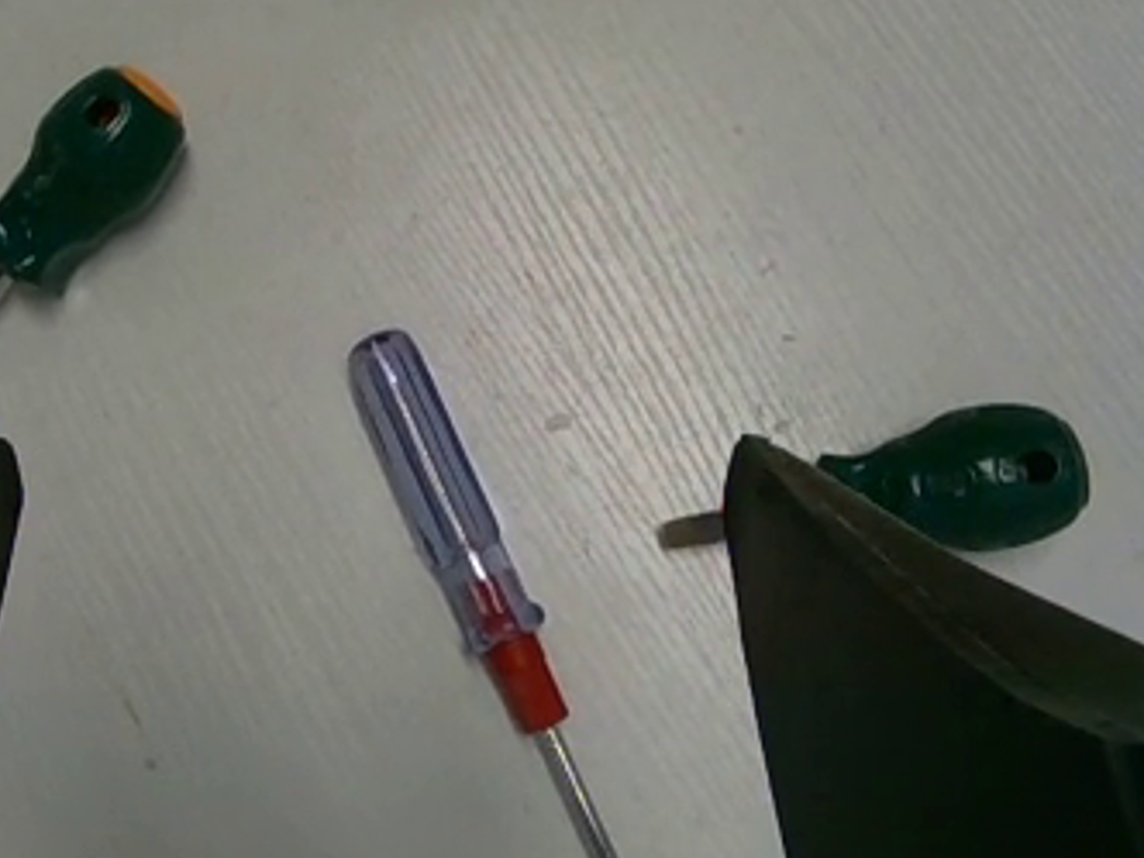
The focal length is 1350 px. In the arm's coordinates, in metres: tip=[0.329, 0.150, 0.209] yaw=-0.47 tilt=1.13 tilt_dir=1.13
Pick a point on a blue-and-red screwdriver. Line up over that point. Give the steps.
Blue-and-red screwdriver: pixel (477, 584)
Spot straight below the gripper: (436, 582)
Gap right in the image ≈ 0.011 m
Gap up in the image ≈ -0.001 m
Image right, in the arm's axes = (cos(yaw), sin(yaw)) = (cos(-0.47), sin(-0.47)) = (0.892, -0.453)
Image up, in the arm's axes = (-sin(yaw), cos(yaw)) = (0.453, 0.892)
Move = gap right * image right + gap up * image up = 0.011 * (0.892, -0.453) + (-0.001) * (0.453, 0.892) = (0.009, -0.006) m
Target = tip + move = (0.329, 0.150) + (0.009, -0.006) = (0.338, 0.144) m
Length of the move = sqrt(0.009^2 + (-0.006)^2) = 0.011 m
Lined up before moving (within 0.02 m)? 0.011 < 0.02, so yes
